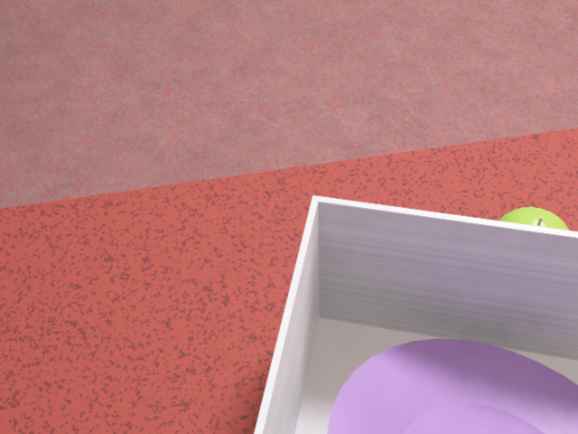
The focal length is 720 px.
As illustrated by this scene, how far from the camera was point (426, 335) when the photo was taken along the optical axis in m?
0.64

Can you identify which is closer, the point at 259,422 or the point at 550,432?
the point at 259,422

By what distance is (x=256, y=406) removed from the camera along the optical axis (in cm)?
60.5

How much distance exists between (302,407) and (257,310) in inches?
4.08

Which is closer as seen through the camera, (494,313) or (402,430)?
(402,430)

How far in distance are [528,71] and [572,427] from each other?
4.417 feet

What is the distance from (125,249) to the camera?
711 mm

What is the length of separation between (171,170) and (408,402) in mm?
1133

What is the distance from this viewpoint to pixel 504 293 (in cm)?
56.1

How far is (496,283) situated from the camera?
553mm

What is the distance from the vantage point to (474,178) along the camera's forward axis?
74.8 cm

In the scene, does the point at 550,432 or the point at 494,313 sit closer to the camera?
the point at 550,432

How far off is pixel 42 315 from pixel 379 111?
1.14m

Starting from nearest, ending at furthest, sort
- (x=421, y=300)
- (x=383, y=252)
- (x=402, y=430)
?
(x=402, y=430), (x=383, y=252), (x=421, y=300)

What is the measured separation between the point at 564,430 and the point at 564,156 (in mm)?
327

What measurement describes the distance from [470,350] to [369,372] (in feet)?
0.31

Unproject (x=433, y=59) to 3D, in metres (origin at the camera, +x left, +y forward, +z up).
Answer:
(-0.358, 1.775, 0.389)

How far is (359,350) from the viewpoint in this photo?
0.63 m

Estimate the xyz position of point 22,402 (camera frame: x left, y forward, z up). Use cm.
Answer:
(22.8, 61.5, -15.9)

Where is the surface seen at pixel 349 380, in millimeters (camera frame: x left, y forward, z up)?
(-44, 523, -119)

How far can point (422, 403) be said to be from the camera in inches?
21.10

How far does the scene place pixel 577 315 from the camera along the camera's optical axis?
563mm

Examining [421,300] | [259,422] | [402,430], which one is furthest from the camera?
[421,300]
